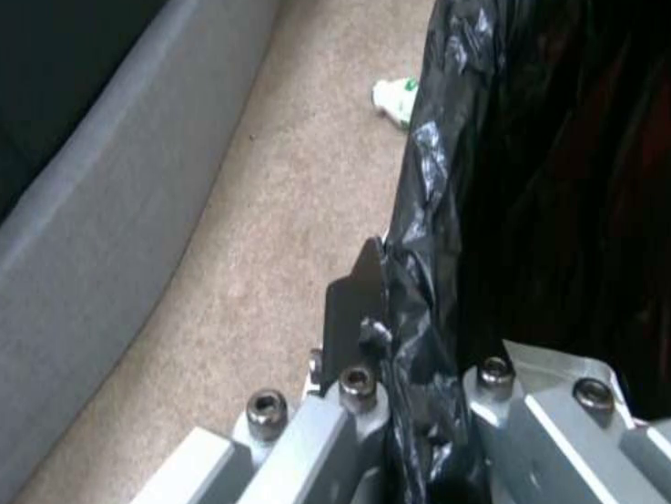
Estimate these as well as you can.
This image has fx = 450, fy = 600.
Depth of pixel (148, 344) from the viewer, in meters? Roughly 0.58m
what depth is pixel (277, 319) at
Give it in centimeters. Roughly 55cm
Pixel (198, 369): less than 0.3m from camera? Nope
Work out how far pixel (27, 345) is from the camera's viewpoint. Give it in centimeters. Roughly 47cm
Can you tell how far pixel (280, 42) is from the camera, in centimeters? Roughly 87cm
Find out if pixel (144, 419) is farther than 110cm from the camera Nope
